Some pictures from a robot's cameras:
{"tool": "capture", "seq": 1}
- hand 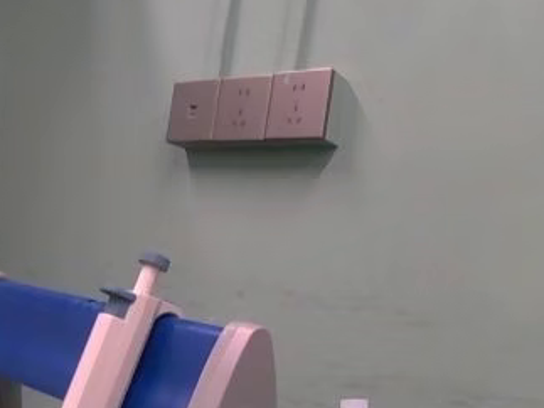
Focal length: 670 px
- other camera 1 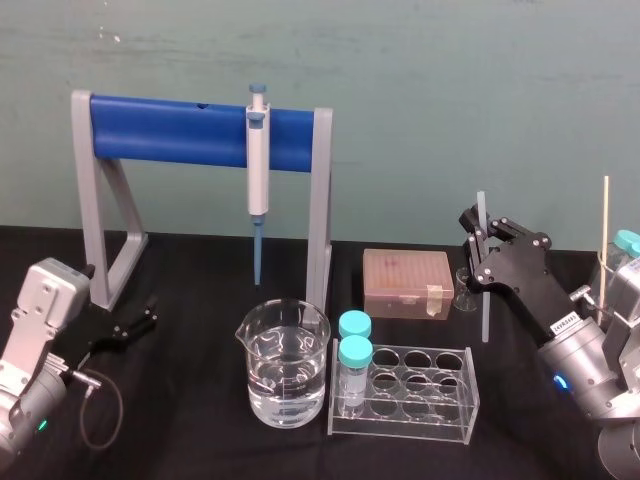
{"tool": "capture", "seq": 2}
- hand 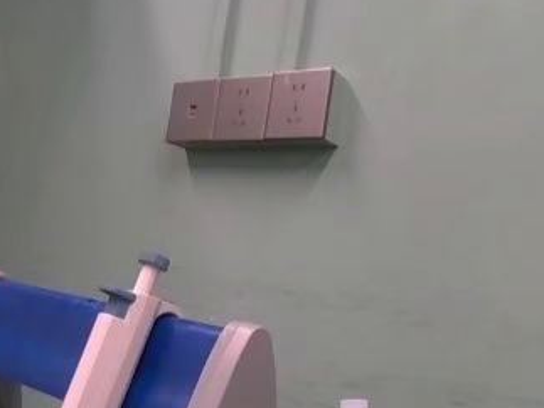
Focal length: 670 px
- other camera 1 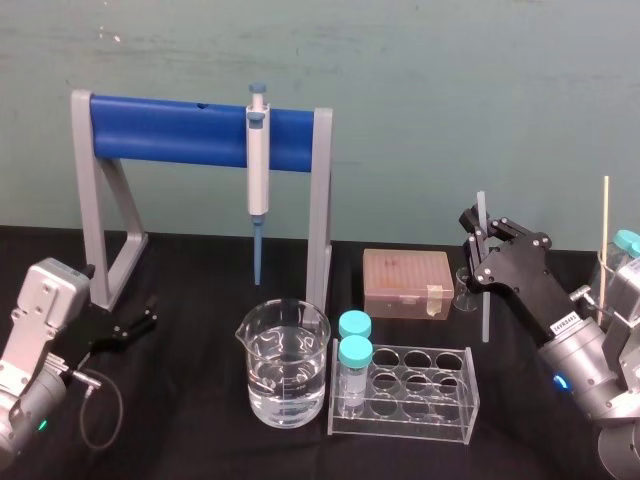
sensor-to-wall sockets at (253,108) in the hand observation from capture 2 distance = 87.0 centimetres
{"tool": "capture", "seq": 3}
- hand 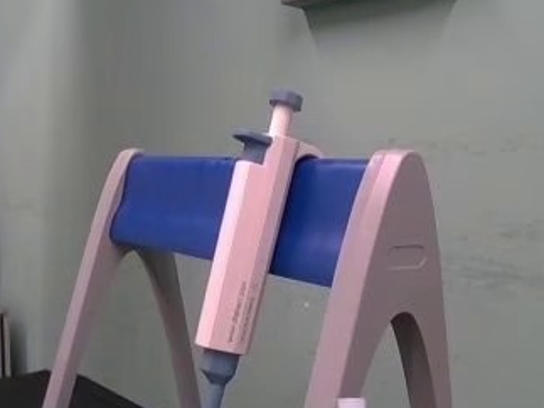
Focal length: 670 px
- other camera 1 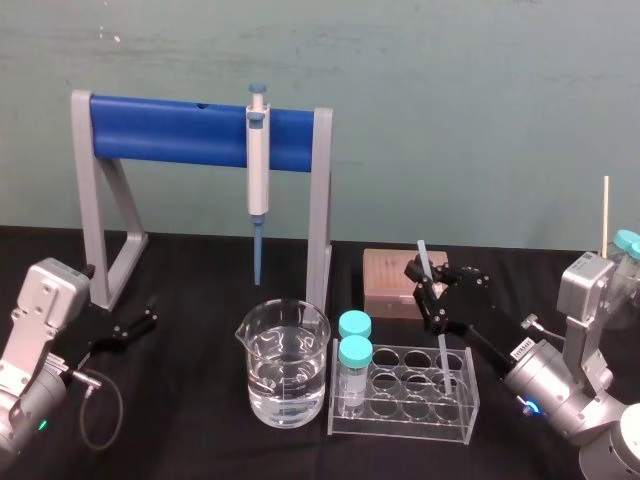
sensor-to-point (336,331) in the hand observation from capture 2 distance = 76.3 centimetres
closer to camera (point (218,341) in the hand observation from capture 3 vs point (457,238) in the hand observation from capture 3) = point (218,341) in the hand observation from capture 3
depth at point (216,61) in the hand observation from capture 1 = 97.5 centimetres
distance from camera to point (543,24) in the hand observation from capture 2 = 69.6 centimetres
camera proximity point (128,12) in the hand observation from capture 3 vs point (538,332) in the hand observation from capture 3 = point (538,332) in the hand observation from capture 3
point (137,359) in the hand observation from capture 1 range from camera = 38.2 centimetres
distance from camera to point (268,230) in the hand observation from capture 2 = 85.4 centimetres
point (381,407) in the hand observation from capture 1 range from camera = 70.8 centimetres
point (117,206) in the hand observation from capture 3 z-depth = 52.7 centimetres
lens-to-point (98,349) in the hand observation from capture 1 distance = 37.2 centimetres
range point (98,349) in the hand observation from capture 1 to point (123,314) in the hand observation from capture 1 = 2.4 centimetres
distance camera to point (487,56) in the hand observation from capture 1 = 72.5 centimetres
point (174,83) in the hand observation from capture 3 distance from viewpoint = 115.5 centimetres
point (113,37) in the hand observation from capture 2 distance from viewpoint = 113.4 centimetres
